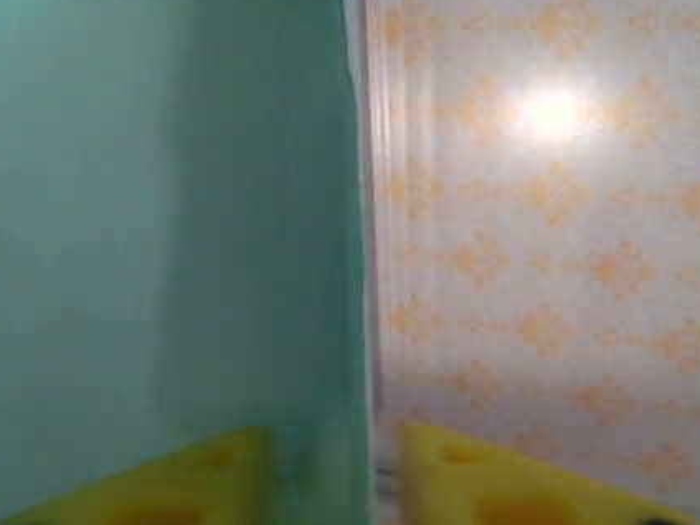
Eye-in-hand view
Ranking the spot at (104, 190) and the spot at (692, 167) by depth, the farther comes out as the spot at (692, 167).
In the real scene, the spot at (692, 167) and the spot at (104, 190) are separated by 0.513 metres, point to point.
In this image, the depth of the spot at (562, 83) is roughly 0.517 metres.
Between the spot at (562, 83) and the spot at (433, 512), the distance is 0.504 metres.
The photo places the spot at (433, 512) at a depth of 0.072 metres.
As the crow flies, the spot at (553, 349) to the spot at (127, 354) is 0.569 metres.
The spot at (393, 474) has a depth from the camera of 0.742 metres.
The depth of the spot at (127, 354) is 0.123 metres.
